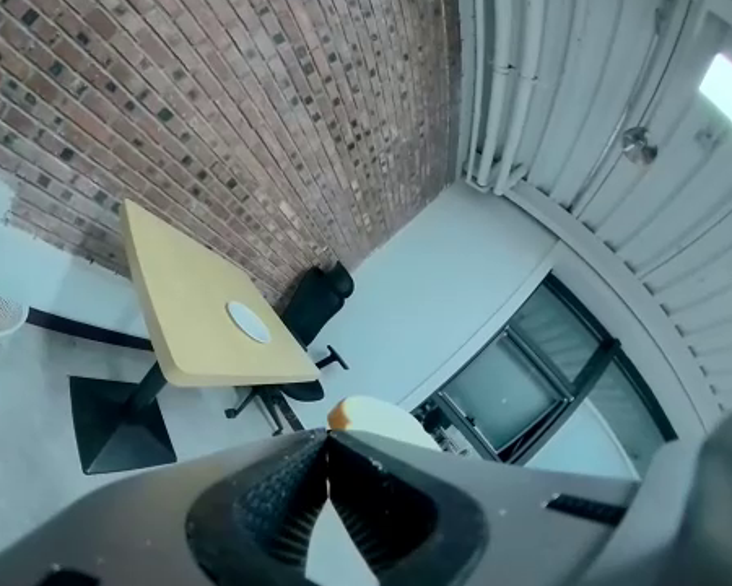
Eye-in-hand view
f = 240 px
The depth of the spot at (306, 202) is 1.30 m.
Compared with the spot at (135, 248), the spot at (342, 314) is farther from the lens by 1.67 m.
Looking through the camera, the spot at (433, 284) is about 2.04 m away.
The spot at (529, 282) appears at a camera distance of 1.91 m.
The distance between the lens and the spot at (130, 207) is 0.49 m.
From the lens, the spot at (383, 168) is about 1.53 m away.
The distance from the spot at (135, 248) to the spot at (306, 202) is 1.01 m.
